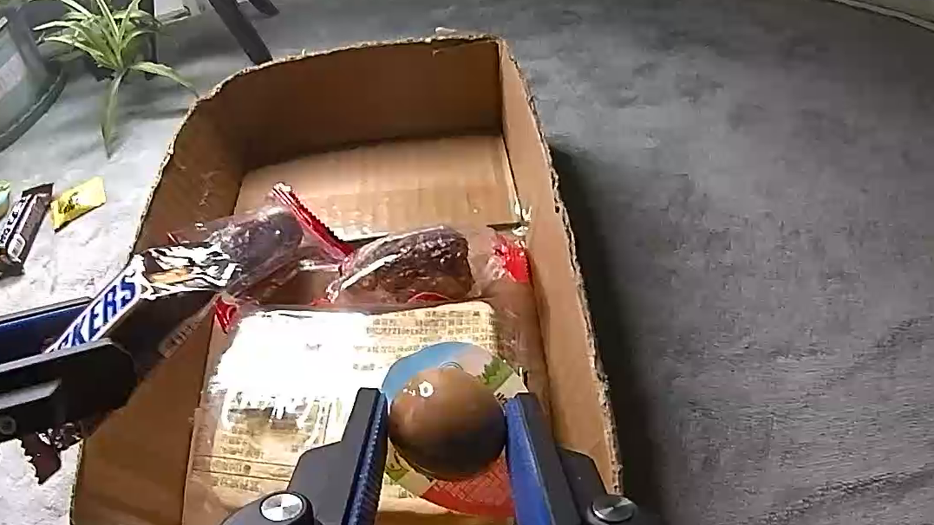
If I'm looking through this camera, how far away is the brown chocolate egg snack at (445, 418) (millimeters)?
Relative to the camera, the brown chocolate egg snack at (445, 418) sits at a depth of 114 mm.
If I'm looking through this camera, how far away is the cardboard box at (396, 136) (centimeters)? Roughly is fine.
The cardboard box at (396, 136) lies at roughly 30 cm from the camera.
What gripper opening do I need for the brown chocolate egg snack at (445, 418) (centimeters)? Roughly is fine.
To fit around the brown chocolate egg snack at (445, 418), the fingers should spread 3 cm.
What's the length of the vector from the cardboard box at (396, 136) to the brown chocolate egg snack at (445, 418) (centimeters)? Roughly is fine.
The cardboard box at (396, 136) and the brown chocolate egg snack at (445, 418) are 22 cm apart.
